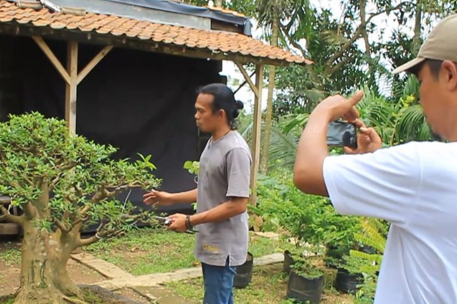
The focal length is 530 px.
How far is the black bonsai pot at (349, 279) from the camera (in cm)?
551.2
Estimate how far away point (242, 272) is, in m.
5.508
